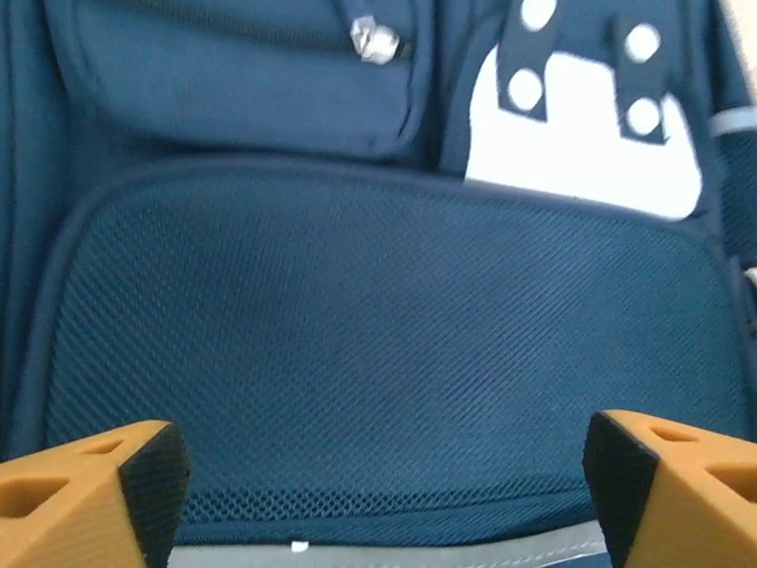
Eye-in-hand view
Distance from the fingertips to the large navy blue fabric backpack at (382,322): 6.5 cm.
